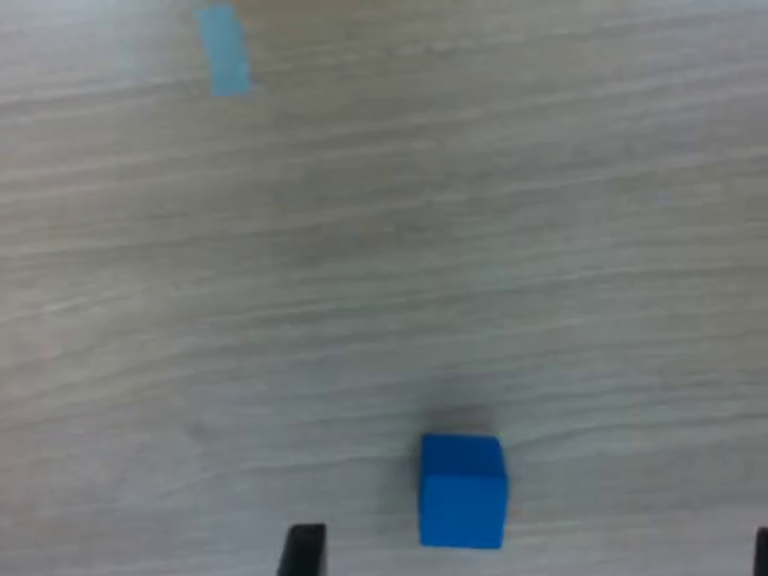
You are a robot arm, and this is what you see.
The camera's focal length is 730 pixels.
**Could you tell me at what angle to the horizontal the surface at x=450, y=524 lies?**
Around 3 deg

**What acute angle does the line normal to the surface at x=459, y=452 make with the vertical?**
Around 89 deg

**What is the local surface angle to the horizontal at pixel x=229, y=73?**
Around 0 deg

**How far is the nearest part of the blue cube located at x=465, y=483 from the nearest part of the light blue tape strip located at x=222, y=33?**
Around 11.9 centimetres

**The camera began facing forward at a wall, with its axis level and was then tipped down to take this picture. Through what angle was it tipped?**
Around 72 deg

